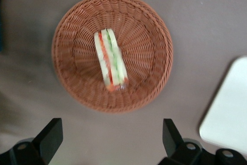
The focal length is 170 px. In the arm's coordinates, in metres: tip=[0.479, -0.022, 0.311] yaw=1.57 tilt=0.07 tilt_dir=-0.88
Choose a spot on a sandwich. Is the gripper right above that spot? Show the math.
Sandwich: pixel (110, 60)
Where the gripper would land: (126, 68)
Error right in the image ≈ -0.033 m
Error up in the image ≈ 0.019 m
Image right, in the arm's axes = (cos(yaw), sin(yaw)) = (cos(1.57), sin(1.57)) = (0.001, 1.000)
Image up, in the arm's axes = (-sin(yaw), cos(yaw)) = (-1.000, 0.001)
Move = error right * image right + error up * image up = -0.033 * (0.001, 1.000) + 0.019 * (-1.000, 0.001) = (-0.019, -0.033) m
New position = tip + move = (0.479, -0.022) + (-0.019, -0.033) = (0.460, -0.055) m
Length of the move = sqrt((-0.019)^2 + (-0.033)^2) = 0.038 m
Lined up (within 0.02 m)? 0.038 >= 0.02, so no
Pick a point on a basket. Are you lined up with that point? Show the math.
Basket: pixel (150, 42)
Where the gripper would land: (126, 68)
Error right in the image ≈ 0.059 m
Error up in the image ≈ 0.052 m
Image right, in the arm's axes = (cos(yaw), sin(yaw)) = (cos(1.57), sin(1.57)) = (0.001, 1.000)
Image up, in the arm's axes = (-sin(yaw), cos(yaw)) = (-1.000, 0.001)
Move = error right * image right + error up * image up = 0.059 * (0.001, 1.000) + 0.052 * (-1.000, 0.001) = (-0.052, 0.059) m
New position = tip + move = (0.479, -0.022) + (-0.052, 0.059) = (0.427, 0.037) m
Length of the move = sqrt((-0.052)^2 + 0.059^2) = 0.079 m
Lined up (within 0.02 m)? 0.079 >= 0.02, so no
